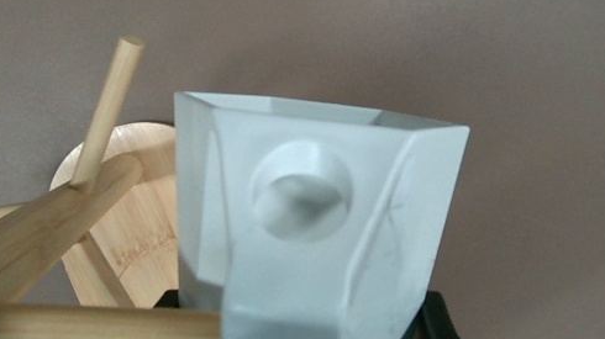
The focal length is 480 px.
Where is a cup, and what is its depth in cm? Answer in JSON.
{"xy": [316, 254], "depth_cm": 10.7}
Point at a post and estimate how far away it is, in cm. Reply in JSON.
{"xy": [17, 243], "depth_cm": 15.1}
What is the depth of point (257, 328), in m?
0.10
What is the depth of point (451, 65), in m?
0.41
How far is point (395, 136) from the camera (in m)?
0.11
